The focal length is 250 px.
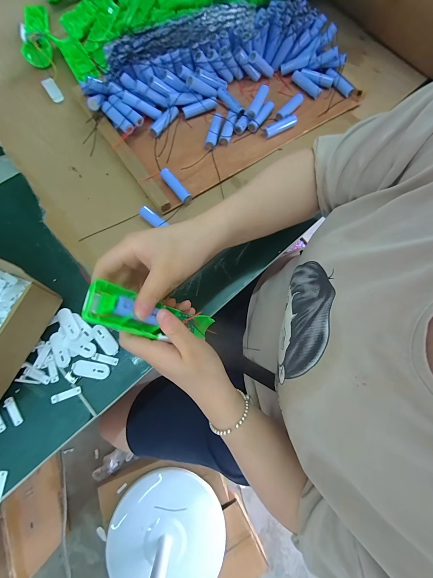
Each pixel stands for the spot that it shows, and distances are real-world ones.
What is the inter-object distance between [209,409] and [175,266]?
166 mm

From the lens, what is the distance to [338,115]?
0.497 metres

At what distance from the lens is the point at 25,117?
46.3 centimetres

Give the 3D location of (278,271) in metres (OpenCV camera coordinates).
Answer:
(0.121, -0.035, 0.495)

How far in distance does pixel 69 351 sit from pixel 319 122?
0.584 metres

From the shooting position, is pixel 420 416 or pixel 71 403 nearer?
pixel 420 416

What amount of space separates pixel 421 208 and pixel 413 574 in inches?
9.71

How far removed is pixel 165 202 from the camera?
15.90 inches

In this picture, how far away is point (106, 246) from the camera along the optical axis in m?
0.391

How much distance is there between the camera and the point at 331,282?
260 millimetres

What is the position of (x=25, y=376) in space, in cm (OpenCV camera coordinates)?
(-25.4, 11.7, 34.0)

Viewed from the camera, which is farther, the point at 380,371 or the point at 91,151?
the point at 91,151

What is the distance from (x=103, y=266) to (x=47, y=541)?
952 mm

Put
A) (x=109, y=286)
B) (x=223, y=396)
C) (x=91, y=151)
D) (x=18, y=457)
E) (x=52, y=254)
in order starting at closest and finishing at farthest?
(x=109, y=286) < (x=223, y=396) < (x=18, y=457) < (x=52, y=254) < (x=91, y=151)

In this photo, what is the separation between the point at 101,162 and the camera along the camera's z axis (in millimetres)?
442

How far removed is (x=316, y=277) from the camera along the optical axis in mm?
279

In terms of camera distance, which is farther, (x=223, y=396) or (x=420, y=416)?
(x=223, y=396)

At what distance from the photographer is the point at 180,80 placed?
1.474ft

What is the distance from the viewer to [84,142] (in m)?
0.452

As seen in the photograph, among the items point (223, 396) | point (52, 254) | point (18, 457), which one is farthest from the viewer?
point (52, 254)

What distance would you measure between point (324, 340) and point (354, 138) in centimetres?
22.5

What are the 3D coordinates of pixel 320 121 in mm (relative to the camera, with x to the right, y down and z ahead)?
(199, -320, 487)

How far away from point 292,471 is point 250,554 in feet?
2.870
